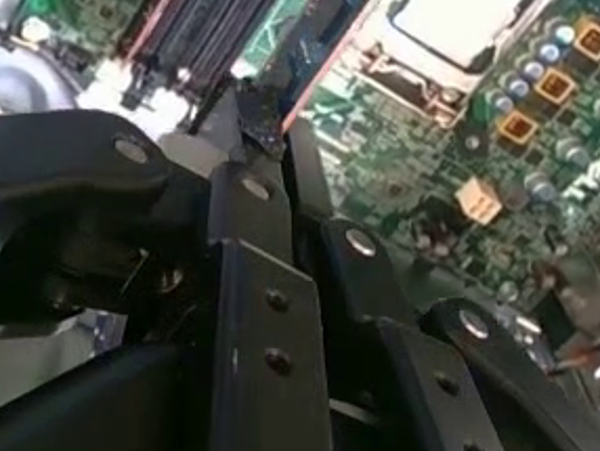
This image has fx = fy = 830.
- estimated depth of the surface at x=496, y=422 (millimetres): 108
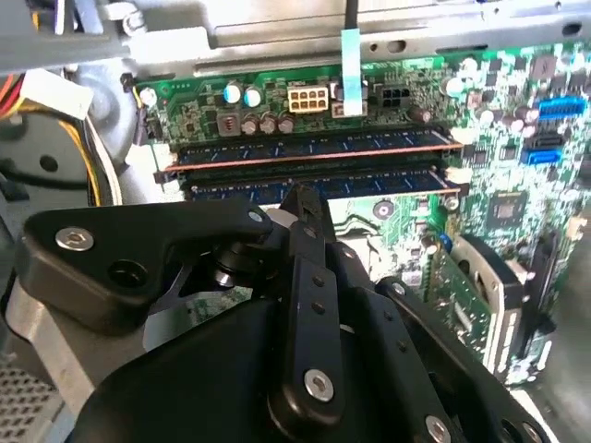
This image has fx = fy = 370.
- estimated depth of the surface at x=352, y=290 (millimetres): 100
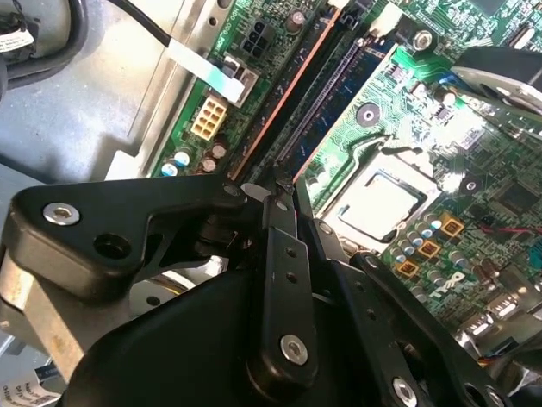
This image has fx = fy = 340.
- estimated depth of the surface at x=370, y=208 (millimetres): 192
